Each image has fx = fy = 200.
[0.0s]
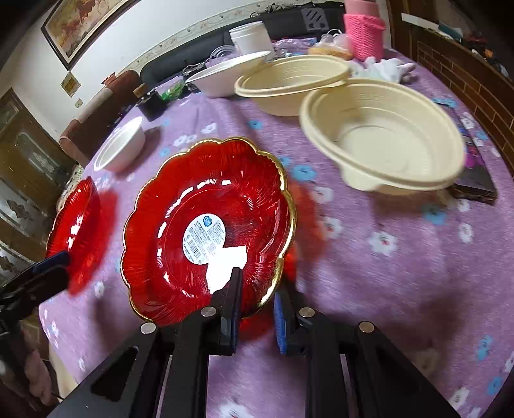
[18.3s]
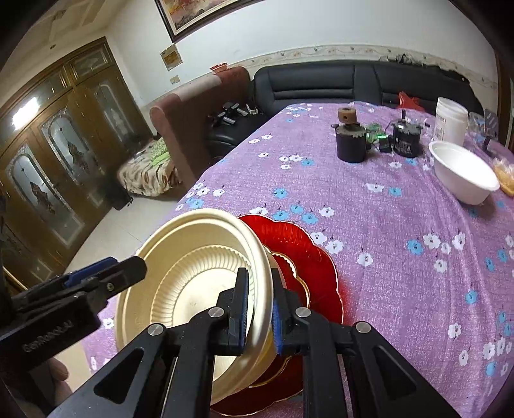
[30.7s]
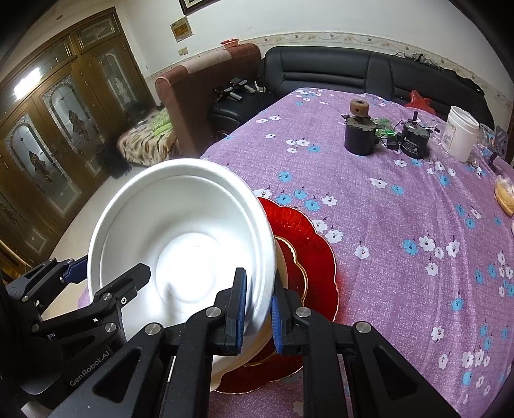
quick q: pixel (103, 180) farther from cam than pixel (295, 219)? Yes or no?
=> Yes
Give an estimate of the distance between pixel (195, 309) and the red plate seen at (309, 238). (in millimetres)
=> About 122 millimeters
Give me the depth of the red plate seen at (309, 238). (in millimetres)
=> About 187 millimeters
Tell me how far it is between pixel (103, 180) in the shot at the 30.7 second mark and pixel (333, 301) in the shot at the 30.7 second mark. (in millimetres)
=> About 3202 millimeters
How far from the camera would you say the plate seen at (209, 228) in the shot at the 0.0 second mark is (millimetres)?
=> About 159 millimeters
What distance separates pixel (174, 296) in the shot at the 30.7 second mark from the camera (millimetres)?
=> About 150 millimeters
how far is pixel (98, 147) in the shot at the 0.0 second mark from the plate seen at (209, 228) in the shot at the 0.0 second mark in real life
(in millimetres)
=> About 1523 millimeters
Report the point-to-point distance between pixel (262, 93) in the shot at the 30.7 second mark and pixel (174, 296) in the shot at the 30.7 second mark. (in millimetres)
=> About 1486 millimeters
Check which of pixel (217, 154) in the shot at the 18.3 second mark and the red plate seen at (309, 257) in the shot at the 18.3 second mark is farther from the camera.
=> Pixel (217, 154) in the shot at the 18.3 second mark
